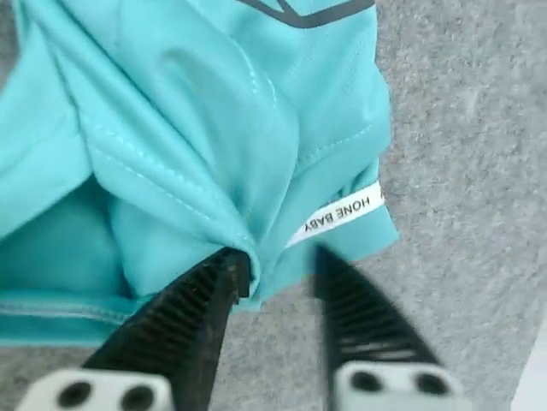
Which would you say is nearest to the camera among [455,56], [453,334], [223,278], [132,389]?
[132,389]

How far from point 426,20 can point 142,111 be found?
0.112 m

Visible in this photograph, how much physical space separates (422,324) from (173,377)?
0.216 metres

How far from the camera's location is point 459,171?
0.190m

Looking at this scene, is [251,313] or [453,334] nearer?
[251,313]

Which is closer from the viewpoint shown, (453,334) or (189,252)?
(189,252)

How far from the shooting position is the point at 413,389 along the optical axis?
73mm

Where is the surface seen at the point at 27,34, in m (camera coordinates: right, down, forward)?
(-0.069, -0.047, 0.111)

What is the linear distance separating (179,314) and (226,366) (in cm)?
13.3

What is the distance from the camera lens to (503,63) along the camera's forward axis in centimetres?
16.9

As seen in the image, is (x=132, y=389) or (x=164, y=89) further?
(x=164, y=89)

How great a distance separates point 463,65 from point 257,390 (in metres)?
0.202

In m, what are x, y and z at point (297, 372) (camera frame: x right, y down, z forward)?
(0.018, 0.105, 0.237)

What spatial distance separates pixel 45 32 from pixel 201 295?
8.6cm

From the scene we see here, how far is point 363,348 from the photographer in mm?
85

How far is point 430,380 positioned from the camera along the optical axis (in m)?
0.075

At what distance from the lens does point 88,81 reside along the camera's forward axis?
0.377 ft

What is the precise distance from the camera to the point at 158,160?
0.122 m

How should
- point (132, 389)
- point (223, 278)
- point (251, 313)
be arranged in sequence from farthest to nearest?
point (251, 313), point (223, 278), point (132, 389)

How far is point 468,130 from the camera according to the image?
179mm

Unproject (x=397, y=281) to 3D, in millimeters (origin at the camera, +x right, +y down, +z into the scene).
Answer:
(75, 47, 225)

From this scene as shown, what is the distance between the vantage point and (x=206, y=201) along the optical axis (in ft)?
0.415

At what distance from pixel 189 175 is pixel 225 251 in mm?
27
